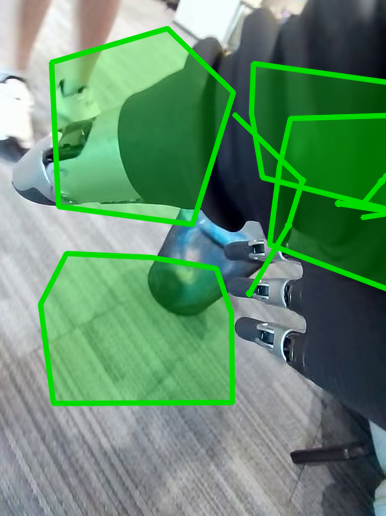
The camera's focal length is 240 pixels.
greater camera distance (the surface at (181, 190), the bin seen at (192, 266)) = bin seen at (192, 266)
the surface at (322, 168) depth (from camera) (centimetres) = 6.2
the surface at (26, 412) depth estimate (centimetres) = 34.7
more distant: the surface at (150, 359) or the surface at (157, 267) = surface at (157, 267)
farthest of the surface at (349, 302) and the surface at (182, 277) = surface at (182, 277)
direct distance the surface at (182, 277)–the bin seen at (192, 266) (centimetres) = 3.4
